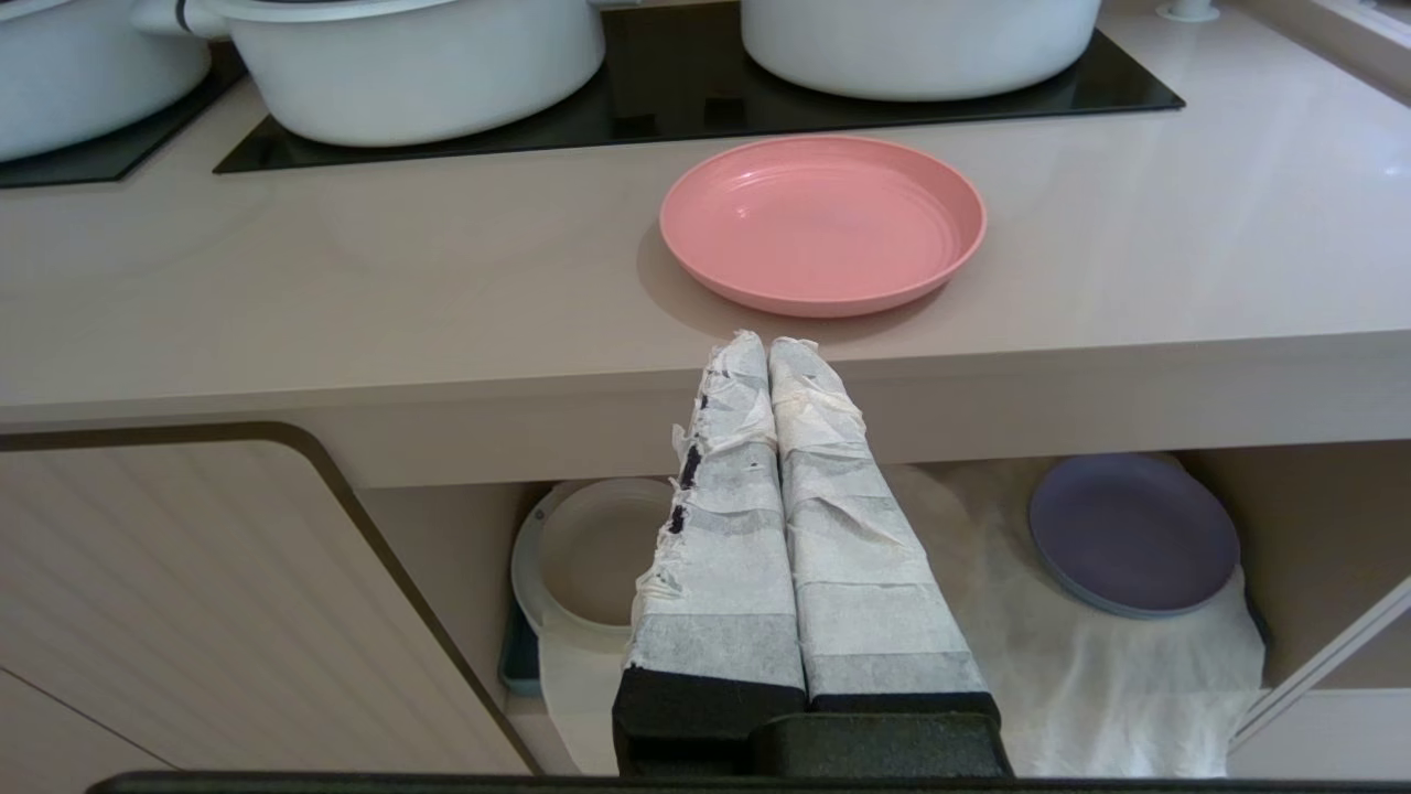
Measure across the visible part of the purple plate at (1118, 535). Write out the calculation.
Real size ≈ 19.9 cm
Opposite edges: (1031, 535), (1237, 535)
Size in pixels = 1237 − 1031 = 206 px
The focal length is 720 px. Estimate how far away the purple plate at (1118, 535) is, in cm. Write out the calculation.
Distance = focal length × real size ÷ size in pixels = 720 × 19.9 ÷ 206 = 69.6 cm
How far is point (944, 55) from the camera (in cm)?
55.5
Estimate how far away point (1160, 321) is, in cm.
39.6
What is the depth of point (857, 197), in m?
0.49
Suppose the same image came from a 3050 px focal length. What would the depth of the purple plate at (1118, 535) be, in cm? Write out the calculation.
Distance = focal length × real size ÷ size in pixels = 3050 × 19.9 ÷ 206 = 294.6 cm
